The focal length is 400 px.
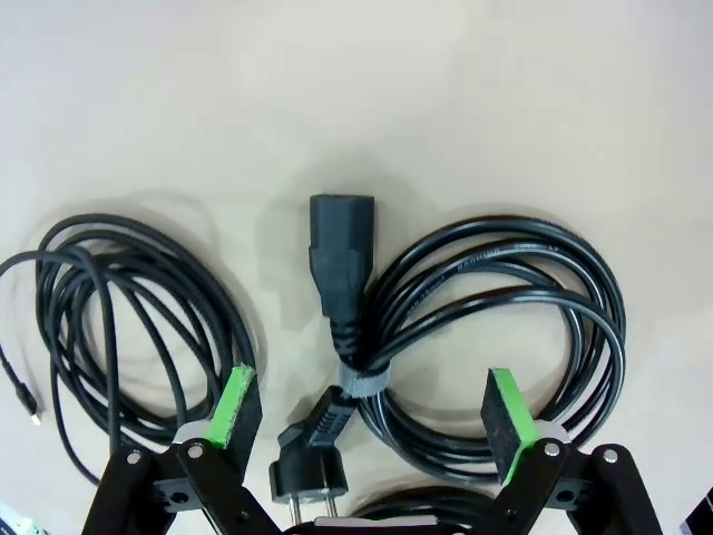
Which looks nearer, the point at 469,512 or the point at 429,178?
the point at 429,178

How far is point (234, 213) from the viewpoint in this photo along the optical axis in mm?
155

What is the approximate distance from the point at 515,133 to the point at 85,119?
18.1 centimetres

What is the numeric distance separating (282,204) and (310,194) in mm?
12

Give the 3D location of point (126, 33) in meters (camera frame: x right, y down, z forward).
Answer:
(-0.098, -0.102, 0.127)

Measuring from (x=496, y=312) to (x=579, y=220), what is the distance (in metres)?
0.052

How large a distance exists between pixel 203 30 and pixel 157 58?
2.3 cm

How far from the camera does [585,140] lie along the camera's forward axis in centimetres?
13.4

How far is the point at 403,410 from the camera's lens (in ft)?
0.579

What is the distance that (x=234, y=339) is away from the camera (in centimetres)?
17.2

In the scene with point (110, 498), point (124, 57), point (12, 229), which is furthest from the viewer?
point (12, 229)

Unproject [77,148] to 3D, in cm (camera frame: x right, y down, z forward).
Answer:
(-12.9, -5.9, 14.7)

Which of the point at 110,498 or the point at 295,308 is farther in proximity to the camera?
the point at 295,308

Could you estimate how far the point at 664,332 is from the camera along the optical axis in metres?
0.162

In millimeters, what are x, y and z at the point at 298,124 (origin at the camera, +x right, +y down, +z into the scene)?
(-23, -56, 140)

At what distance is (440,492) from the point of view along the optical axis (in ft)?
0.665

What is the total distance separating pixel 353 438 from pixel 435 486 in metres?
0.059

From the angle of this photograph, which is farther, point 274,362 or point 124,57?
point 274,362

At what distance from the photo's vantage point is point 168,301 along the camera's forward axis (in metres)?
0.171

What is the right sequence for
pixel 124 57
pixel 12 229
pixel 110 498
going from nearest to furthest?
pixel 110 498 < pixel 124 57 < pixel 12 229

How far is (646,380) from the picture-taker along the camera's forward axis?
17.3cm

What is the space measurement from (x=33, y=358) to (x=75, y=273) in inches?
4.10

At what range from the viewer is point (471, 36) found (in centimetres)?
12.3
